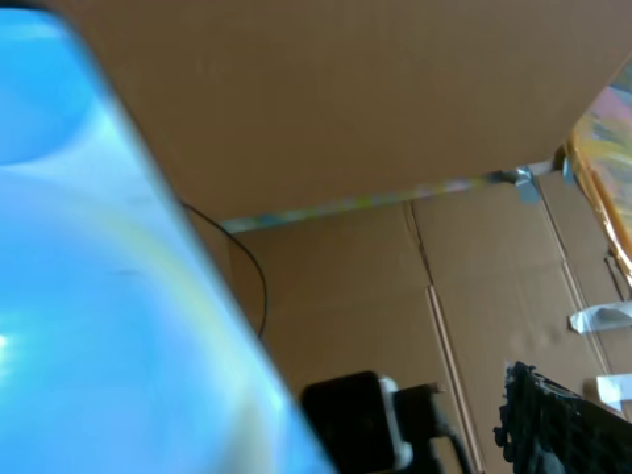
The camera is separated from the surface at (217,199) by 86 centimetres.
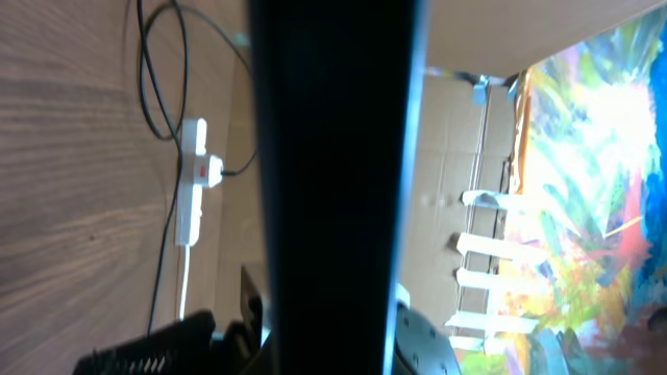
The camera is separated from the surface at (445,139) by 102 centimetres.
